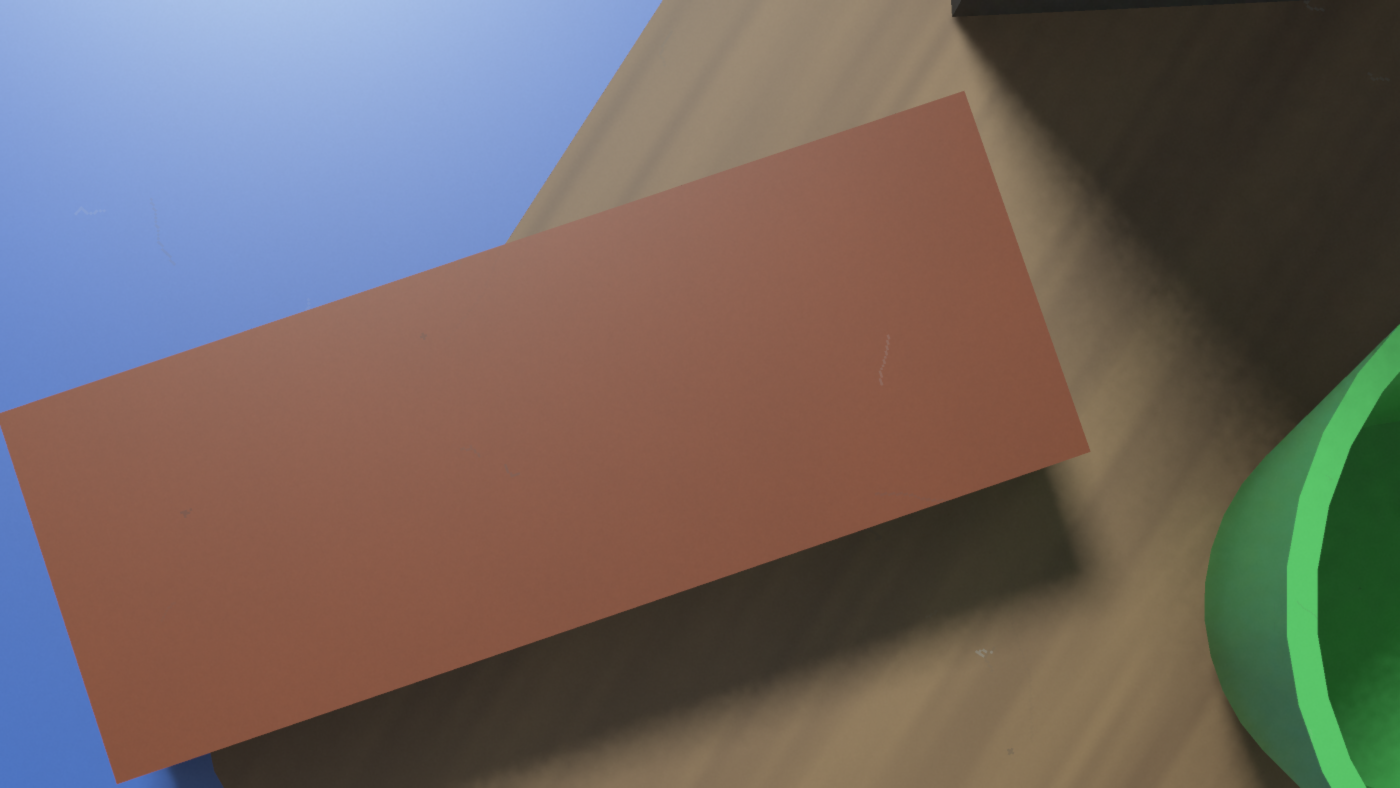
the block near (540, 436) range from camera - 330 mm
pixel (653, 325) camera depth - 331 mm
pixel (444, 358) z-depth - 330 mm
